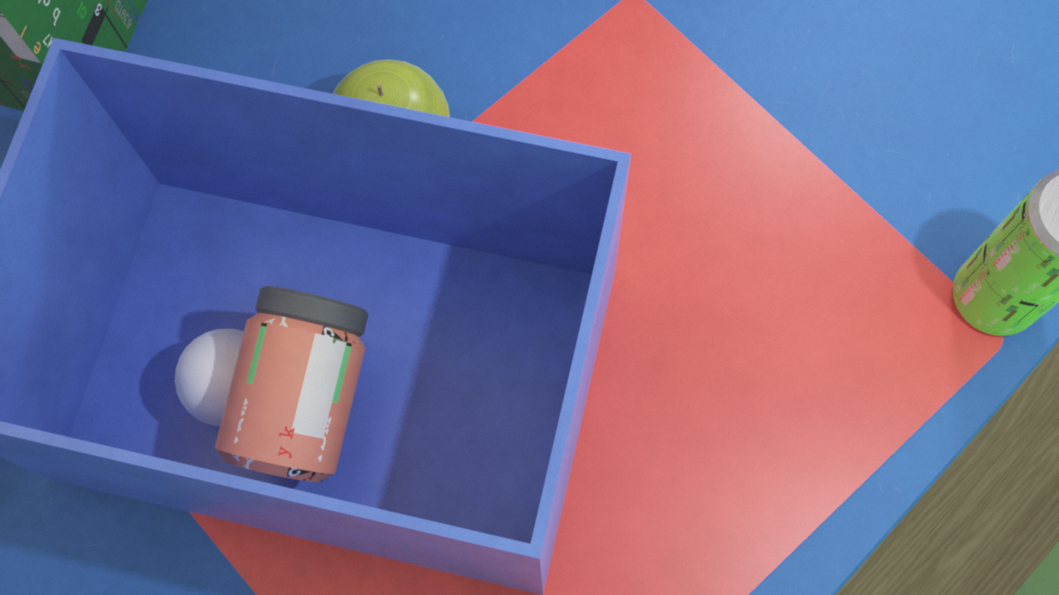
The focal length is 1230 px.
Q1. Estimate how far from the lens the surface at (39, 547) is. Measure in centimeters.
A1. Around 71.2 centimeters.

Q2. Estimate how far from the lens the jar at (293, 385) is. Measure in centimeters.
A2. Around 63.7 centimeters.

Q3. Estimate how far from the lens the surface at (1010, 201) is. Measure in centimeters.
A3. Around 77.1 centimeters.

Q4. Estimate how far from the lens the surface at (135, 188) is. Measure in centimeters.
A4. Around 74.6 centimeters.

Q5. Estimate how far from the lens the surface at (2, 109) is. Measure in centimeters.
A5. Around 80.5 centimeters.

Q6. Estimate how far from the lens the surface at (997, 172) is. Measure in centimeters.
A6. Around 77.7 centimeters.

